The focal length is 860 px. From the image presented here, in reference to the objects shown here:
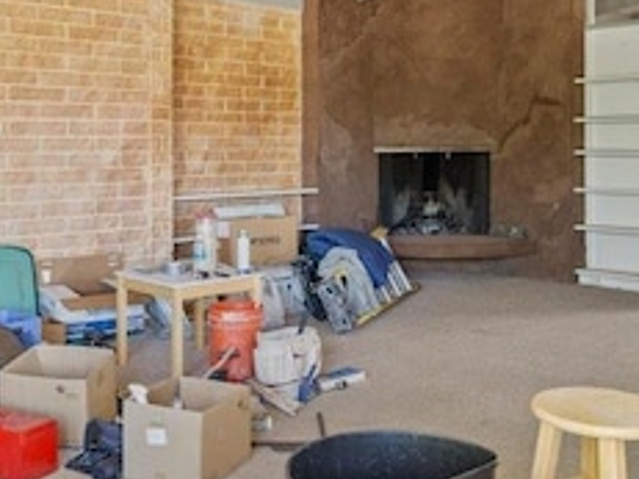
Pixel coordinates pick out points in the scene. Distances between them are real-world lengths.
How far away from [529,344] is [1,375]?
3.25m

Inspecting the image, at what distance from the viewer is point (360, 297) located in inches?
242

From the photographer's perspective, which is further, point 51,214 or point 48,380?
point 51,214

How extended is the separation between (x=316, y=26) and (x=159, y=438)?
5.11 metres

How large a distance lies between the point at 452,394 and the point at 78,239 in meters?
2.82

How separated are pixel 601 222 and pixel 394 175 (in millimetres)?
1986

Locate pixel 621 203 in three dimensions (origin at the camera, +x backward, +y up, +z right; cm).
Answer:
(-760, 34, 258)

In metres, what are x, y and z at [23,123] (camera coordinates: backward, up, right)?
(-5.49, 0.78, -1.97)

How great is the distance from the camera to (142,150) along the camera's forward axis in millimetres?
6175

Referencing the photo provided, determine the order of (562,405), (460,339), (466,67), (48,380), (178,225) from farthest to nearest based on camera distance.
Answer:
(466,67) → (178,225) → (460,339) → (48,380) → (562,405)

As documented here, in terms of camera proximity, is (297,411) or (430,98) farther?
(430,98)

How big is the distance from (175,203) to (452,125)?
2.91 meters

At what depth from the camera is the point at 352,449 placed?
6.65ft

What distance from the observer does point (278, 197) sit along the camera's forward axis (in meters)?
7.58

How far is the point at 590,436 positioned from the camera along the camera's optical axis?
6.99ft

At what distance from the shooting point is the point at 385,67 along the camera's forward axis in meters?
8.21

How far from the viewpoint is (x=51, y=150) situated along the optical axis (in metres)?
5.67

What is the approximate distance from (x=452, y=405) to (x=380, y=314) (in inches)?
81.3

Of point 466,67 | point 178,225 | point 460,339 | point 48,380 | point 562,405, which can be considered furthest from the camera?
point 466,67

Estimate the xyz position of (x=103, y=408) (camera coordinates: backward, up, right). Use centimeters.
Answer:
(-379, -72, -95)

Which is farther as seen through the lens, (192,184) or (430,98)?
(430,98)

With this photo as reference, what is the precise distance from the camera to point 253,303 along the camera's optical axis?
4.56m

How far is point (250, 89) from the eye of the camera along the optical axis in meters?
7.27
